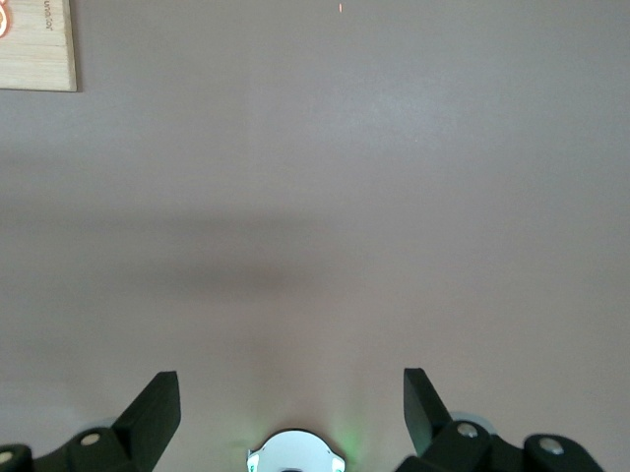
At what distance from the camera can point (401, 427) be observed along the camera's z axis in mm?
717

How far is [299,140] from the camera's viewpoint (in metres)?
0.61

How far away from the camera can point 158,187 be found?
0.64 meters

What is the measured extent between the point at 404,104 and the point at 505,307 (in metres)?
0.39

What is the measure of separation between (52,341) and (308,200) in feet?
1.80

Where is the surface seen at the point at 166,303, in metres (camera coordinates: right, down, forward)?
(-0.269, 0.118, 0.679)

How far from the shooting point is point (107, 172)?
63.2cm

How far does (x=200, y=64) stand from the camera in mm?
592

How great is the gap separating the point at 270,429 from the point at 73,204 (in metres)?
0.54

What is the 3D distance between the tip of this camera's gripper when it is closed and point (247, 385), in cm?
60.0

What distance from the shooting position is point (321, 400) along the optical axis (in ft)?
2.33

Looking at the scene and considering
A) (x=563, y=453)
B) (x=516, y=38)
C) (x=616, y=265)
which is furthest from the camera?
(x=616, y=265)

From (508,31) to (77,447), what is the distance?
68.9 cm

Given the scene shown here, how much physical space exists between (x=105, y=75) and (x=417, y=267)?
23.50 inches

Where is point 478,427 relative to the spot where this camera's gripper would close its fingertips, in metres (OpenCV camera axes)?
(0.056, -0.007, -0.059)

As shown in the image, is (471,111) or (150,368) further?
(150,368)

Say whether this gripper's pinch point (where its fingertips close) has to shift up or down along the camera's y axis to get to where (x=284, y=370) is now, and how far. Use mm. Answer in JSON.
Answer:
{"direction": "down", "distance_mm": 185}

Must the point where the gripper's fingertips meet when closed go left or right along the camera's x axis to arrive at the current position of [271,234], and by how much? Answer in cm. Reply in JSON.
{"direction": "left", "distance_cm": 6.7}

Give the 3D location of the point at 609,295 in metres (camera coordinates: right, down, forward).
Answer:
(0.502, 0.100, 0.648)

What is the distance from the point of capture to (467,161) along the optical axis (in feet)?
2.00

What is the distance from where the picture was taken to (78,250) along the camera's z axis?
66.3cm

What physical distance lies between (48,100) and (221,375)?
1.808 ft

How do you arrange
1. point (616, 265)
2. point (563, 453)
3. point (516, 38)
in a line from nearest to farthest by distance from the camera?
point (563, 453) → point (516, 38) → point (616, 265)

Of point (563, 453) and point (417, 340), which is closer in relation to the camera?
point (563, 453)

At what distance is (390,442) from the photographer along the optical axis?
2.379 feet

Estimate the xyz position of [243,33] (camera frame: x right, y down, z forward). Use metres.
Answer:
(-0.113, -0.313, 0.581)
